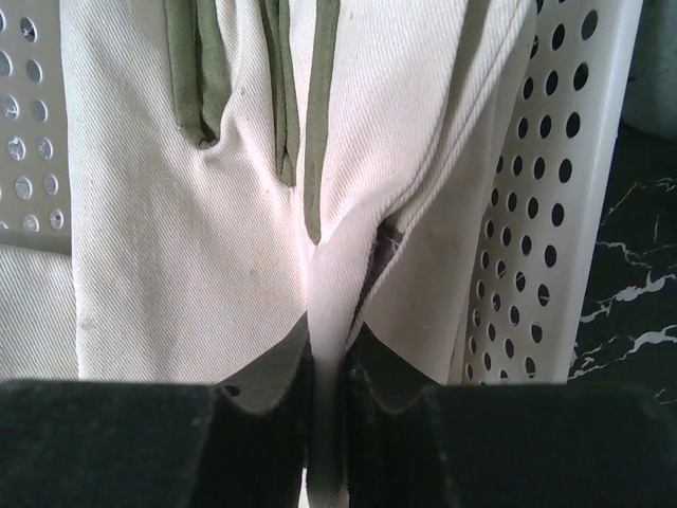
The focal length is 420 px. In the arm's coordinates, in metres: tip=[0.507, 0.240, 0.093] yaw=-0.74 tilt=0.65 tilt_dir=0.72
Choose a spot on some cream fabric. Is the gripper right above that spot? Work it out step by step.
Cream fabric: at (36, 279)
Where the gripper would land: (332, 313)
Gap right in the image ≈ -0.110 m
Gap up in the image ≈ 0.011 m
Image right, in the arm's axes = (cos(yaw), sin(yaw)) = (cos(-0.74), sin(-0.74)) = (0.738, -0.674)
Image up, in the arm's axes = (-sin(yaw), cos(yaw)) = (0.674, 0.738)
Move = gap right * image right + gap up * image up = -0.110 * (0.738, -0.674) + 0.011 * (0.674, 0.738) = (-0.074, 0.082) m
Target = tip + move = (0.507, 0.240) + (-0.074, 0.082) = (0.433, 0.322) m
Length of the move = sqrt((-0.074)^2 + 0.082^2) = 0.110 m
Lined up (within 0.02 m)? 0.110 >= 0.02, so no
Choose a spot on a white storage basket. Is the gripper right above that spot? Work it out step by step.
White storage basket: at (544, 211)
Where the gripper would land: (332, 313)
Gap right in the image ≈ 0.072 m
Gap up in the image ≈ 0.037 m
Image right, in the arm's axes = (cos(yaw), sin(yaw)) = (cos(-0.74), sin(-0.74)) = (0.738, -0.674)
Image up, in the arm's axes = (-sin(yaw), cos(yaw)) = (0.674, 0.738)
Move = gap right * image right + gap up * image up = 0.072 * (0.738, -0.674) + 0.037 * (0.674, 0.738) = (0.078, -0.021) m
Target = tip + move = (0.507, 0.240) + (0.078, -0.021) = (0.585, 0.219) m
Length of the move = sqrt(0.078^2 + (-0.021)^2) = 0.081 m
Lined up (within 0.02 m)? 0.081 >= 0.02, so no
